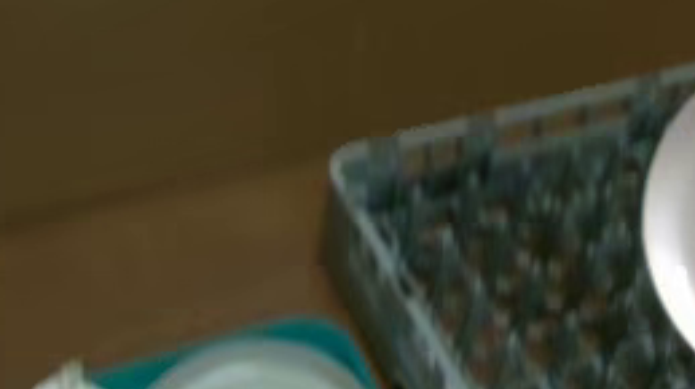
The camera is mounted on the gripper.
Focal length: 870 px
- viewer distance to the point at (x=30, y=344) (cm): 71.8
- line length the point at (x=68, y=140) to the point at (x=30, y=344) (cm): 17.4
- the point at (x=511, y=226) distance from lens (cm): 80.4
